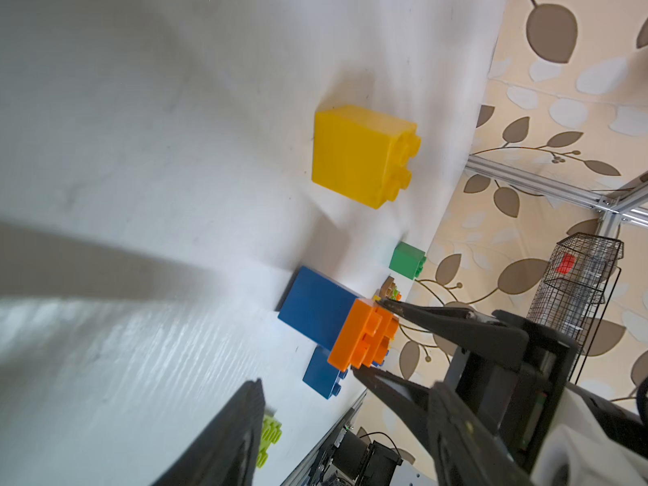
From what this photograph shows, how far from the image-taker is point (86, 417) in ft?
0.29

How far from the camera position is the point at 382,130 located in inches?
4.27

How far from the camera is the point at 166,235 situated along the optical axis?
0.09 m

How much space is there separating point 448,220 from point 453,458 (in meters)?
0.88

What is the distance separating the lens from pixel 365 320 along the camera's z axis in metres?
0.14

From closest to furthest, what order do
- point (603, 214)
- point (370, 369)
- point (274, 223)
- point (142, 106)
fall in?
point (142, 106), point (274, 223), point (370, 369), point (603, 214)

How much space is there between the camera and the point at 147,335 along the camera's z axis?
3.75 inches

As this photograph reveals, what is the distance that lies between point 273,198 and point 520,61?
61.9 centimetres

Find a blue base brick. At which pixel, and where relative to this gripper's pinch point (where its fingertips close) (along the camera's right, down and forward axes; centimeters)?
(317,312), offset (-1.2, -1.3, 5.9)

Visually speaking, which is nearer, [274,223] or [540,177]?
[274,223]

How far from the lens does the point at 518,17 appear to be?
0.42 m

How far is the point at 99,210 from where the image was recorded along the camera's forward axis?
0.07m

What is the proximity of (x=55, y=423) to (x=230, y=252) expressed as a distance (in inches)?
2.54

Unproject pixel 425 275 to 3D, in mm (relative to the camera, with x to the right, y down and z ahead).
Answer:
(329, 98, 849)

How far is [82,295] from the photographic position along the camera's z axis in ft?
0.24

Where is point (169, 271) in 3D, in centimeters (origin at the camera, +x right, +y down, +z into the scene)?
(-4.9, 0.9, 9.2)

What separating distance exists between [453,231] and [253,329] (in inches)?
32.88
